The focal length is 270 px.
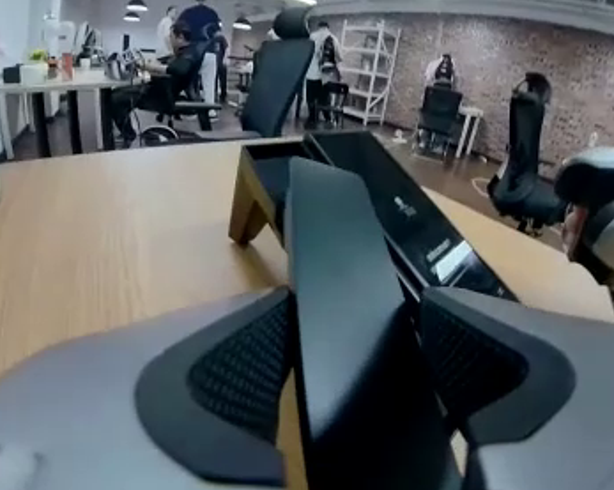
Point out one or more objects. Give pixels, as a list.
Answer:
- black handset [335,262]

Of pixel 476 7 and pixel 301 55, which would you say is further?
pixel 476 7

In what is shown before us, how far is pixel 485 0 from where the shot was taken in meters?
2.243

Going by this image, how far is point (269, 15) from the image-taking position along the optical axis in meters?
3.929

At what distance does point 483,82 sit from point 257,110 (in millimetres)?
3868

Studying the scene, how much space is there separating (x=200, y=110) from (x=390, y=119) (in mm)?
4040

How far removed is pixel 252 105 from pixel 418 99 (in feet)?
12.476

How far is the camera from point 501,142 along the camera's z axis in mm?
3150

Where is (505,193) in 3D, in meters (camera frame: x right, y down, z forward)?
(1.136, -0.235, 1.269)

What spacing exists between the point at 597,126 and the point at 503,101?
1.433 metres

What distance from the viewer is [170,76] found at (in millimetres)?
1848

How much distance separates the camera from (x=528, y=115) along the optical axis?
3.431 ft

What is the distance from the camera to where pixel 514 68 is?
8.394 ft

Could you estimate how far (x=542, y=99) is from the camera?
3.092 feet

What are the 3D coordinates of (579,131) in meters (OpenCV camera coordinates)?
(3.702, -1.276, 2.271)

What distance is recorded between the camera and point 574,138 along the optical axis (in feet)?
7.735
